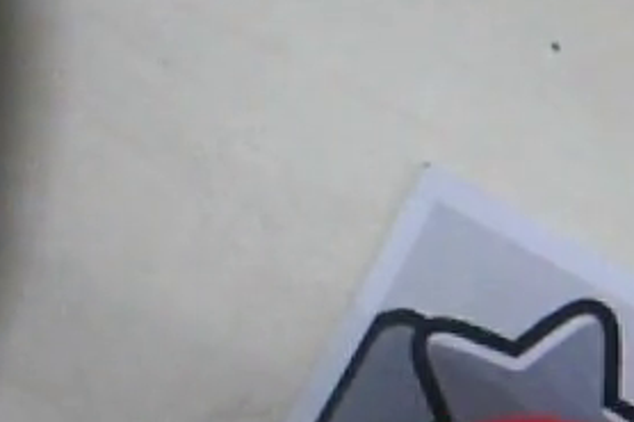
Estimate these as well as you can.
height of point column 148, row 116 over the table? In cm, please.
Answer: 0.0
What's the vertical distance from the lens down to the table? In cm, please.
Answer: 15.4
